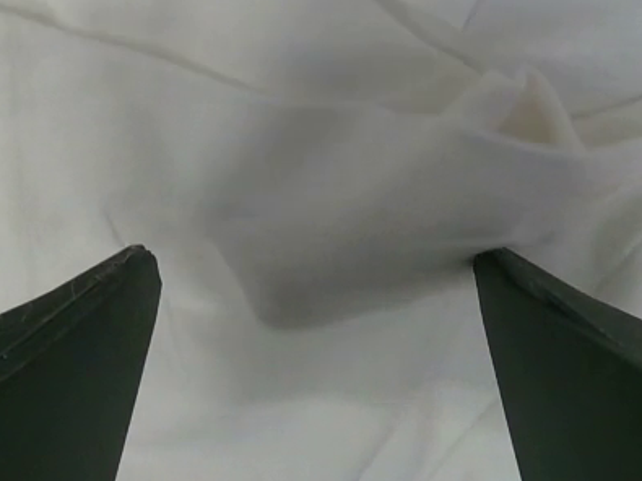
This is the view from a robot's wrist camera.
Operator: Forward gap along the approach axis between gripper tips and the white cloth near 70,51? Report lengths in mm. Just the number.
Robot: 38
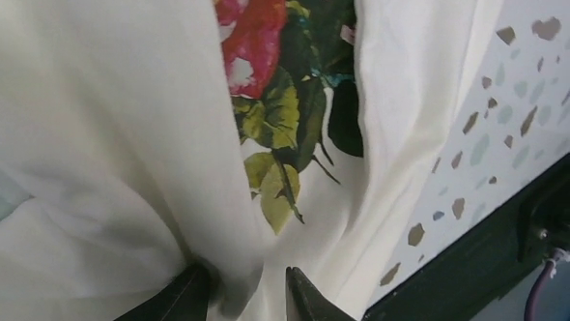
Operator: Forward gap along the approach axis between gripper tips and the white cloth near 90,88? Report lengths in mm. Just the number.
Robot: 29
